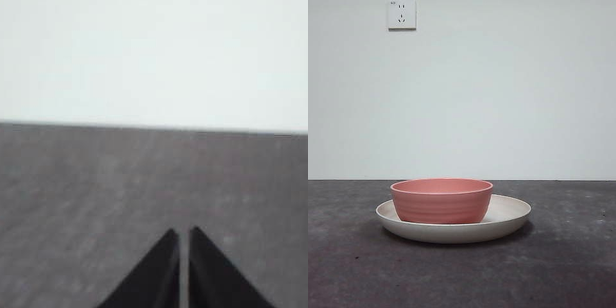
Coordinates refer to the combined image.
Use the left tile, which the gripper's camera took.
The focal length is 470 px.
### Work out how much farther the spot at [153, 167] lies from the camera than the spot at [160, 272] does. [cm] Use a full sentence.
The depth gap between the spot at [160, 272] and the farther spot at [153, 167] is 61.1 cm.

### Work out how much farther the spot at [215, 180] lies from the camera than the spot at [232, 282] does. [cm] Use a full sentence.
The depth gap between the spot at [232, 282] and the farther spot at [215, 180] is 57.0 cm.

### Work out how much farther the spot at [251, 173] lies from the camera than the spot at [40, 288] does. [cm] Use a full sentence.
The depth gap between the spot at [40, 288] and the farther spot at [251, 173] is 16.6 cm.

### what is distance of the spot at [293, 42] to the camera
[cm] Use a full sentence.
The camera is separated from the spot at [293, 42] by 70.3 cm.

